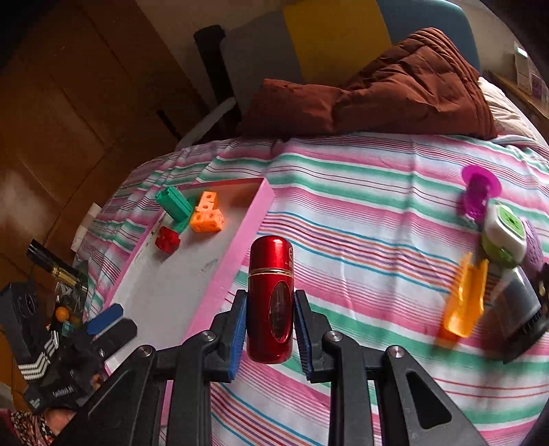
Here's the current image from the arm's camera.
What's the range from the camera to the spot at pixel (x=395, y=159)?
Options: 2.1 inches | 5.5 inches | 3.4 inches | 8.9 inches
8.9 inches
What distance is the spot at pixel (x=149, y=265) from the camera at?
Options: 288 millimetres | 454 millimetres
288 millimetres
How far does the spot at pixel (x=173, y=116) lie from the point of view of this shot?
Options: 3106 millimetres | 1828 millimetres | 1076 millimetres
1076 millimetres
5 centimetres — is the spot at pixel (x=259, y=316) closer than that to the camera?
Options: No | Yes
No
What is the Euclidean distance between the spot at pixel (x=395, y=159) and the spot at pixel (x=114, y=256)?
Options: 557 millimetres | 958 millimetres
557 millimetres
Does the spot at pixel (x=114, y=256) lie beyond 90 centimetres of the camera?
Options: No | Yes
No
